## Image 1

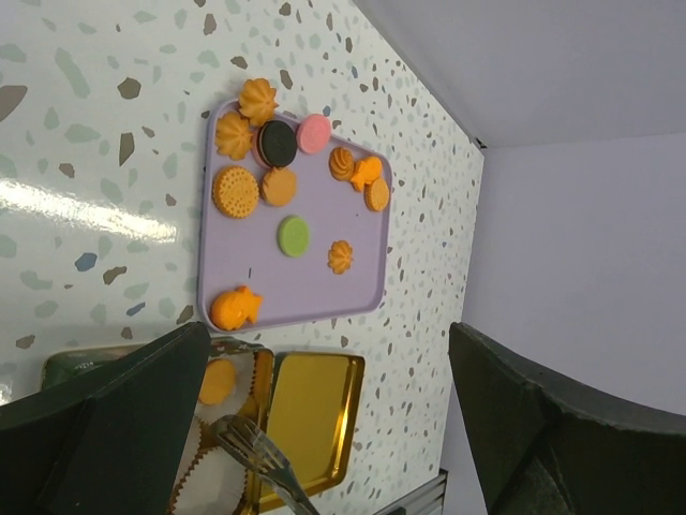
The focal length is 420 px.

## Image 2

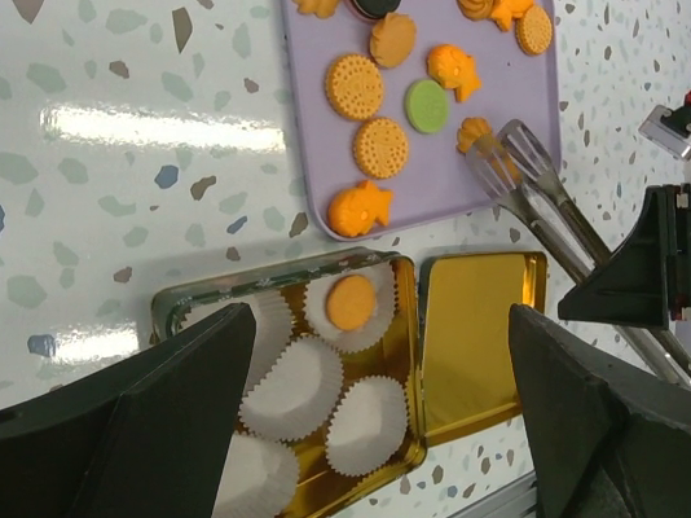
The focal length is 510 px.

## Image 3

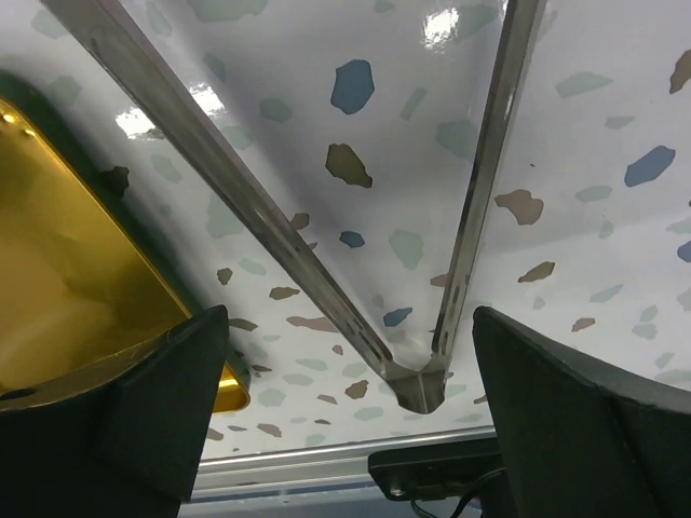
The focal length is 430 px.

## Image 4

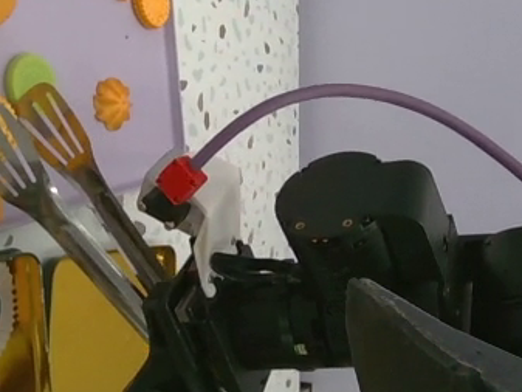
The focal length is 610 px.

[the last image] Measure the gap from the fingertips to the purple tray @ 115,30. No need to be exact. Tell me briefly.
Looks like 406 millimetres.
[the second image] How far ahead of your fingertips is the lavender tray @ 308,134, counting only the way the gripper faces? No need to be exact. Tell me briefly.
212 millimetres forward.
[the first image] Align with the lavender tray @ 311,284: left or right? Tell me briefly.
Confirmed: left.
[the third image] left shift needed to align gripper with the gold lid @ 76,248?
yes
